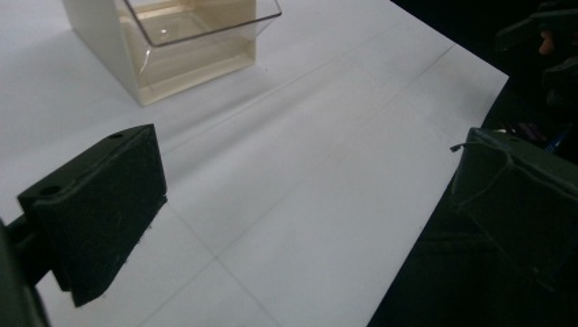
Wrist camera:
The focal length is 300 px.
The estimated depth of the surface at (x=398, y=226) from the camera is 26.5 centimeters.
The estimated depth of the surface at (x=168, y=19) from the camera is 34.1 centimeters.
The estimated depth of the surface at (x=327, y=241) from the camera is 23.6 centimeters.
